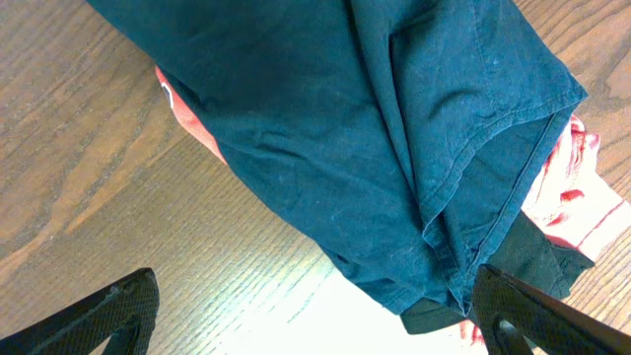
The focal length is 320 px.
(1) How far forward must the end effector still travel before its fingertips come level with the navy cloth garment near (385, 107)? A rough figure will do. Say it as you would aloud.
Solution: fourteen centimetres
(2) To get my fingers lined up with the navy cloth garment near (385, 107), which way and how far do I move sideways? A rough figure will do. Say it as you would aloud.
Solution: right by five centimetres
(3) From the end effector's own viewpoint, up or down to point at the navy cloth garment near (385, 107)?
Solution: up
